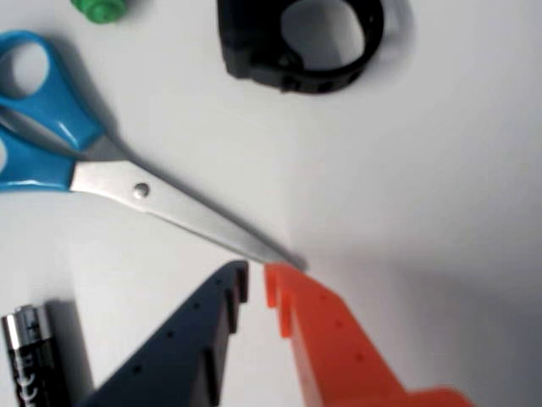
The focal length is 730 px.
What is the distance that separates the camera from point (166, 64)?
0.567 feet

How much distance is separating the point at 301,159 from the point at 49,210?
6.0 cm

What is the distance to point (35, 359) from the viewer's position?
0.541 ft

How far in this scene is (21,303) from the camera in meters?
0.173

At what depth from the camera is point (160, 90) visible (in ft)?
0.566

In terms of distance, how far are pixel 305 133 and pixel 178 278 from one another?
0.045 meters

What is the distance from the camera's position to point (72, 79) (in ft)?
0.568

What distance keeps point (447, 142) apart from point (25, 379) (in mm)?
109

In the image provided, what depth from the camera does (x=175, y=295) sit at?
6.72 inches

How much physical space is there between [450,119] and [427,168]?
1.2 cm

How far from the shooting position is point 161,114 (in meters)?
0.172

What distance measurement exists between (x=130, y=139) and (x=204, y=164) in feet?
0.061

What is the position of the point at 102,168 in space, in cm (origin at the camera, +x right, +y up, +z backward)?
(-3.9, 0.6, -16.9)

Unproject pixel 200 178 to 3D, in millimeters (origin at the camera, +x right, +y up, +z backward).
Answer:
(-17, 3, -171)

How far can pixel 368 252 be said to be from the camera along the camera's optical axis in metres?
0.166

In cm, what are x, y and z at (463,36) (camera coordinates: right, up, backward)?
(4.4, 3.6, -16.8)

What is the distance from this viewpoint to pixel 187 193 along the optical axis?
17.0 cm

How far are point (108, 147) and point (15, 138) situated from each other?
0.067 feet
